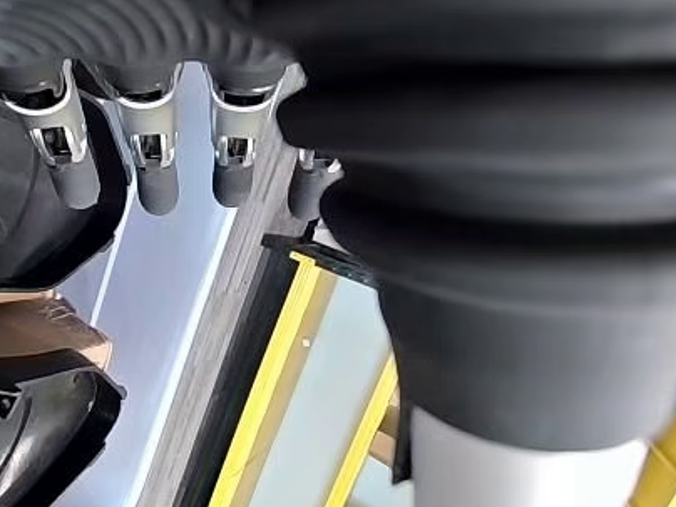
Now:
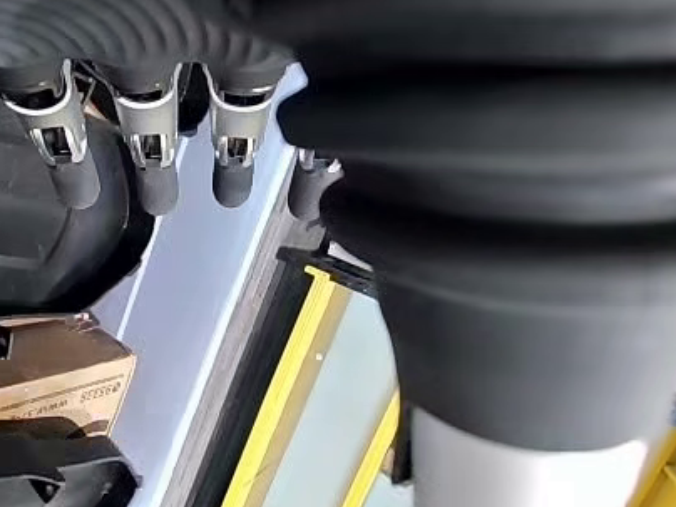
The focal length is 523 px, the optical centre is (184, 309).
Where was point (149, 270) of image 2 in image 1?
[123, 249]
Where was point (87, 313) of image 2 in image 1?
[59, 297]
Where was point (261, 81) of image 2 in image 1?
on the gripper
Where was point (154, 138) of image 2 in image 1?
on the gripper
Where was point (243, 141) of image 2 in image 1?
on the gripper
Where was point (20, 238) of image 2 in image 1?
out of view
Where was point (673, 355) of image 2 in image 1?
on the gripper
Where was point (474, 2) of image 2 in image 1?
on the gripper
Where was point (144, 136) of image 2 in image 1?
on the gripper
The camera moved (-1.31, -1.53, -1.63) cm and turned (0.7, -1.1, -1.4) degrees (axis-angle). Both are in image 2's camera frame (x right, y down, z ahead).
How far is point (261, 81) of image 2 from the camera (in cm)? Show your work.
In image 1: it moves with the camera, so can't triangulate
Estimated depth ≈ 12.3 cm
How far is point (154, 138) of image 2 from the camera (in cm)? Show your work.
In image 1: it moves with the camera, so can't triangulate
Estimated depth ≈ 15.6 cm
